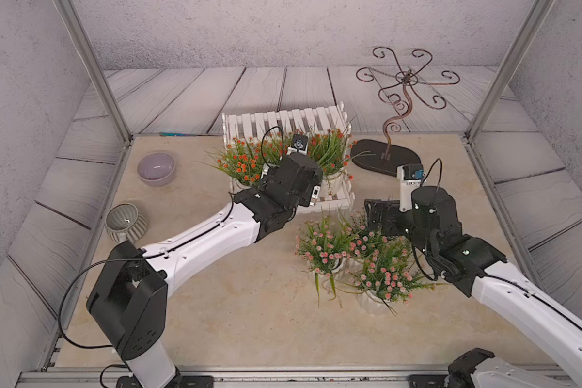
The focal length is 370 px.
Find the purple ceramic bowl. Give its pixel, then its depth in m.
(154, 168), 1.103 m
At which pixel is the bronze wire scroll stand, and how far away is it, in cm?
(407, 79), 92.3 cm
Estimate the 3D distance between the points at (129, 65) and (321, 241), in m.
0.747
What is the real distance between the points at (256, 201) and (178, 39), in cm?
61.5
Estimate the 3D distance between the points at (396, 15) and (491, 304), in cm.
73.2
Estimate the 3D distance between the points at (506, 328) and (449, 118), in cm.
65.7
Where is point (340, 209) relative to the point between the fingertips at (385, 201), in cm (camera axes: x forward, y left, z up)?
2.6, 9.4, -2.2
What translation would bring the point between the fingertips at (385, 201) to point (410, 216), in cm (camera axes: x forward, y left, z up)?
-12.5, -1.2, -1.5
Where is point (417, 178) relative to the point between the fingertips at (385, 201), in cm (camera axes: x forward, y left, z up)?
-12.6, -2.5, 5.6
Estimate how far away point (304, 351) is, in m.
0.808
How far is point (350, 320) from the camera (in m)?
0.850
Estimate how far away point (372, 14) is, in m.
0.956
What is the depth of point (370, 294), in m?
0.810
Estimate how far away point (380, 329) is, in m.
0.835
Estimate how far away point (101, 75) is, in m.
1.069
